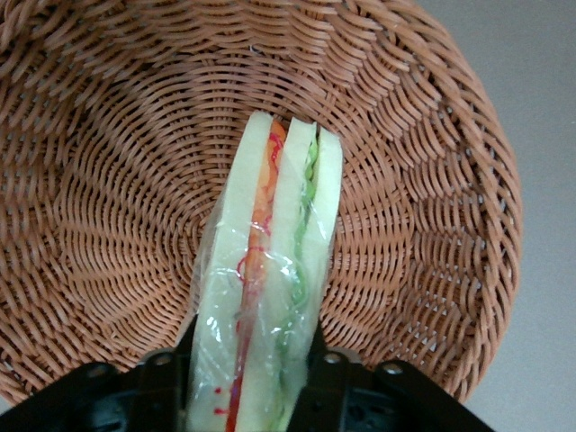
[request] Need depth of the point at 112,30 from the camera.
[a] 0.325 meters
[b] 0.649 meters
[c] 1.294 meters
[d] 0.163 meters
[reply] d
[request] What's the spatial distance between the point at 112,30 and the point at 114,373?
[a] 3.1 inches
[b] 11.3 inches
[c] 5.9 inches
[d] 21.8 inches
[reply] c
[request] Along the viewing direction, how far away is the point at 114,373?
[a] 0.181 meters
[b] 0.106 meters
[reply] b
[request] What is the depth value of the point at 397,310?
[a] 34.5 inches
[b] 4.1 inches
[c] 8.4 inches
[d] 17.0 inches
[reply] c
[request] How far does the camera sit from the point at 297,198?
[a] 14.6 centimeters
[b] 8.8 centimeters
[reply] a
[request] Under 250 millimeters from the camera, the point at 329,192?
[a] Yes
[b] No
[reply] a
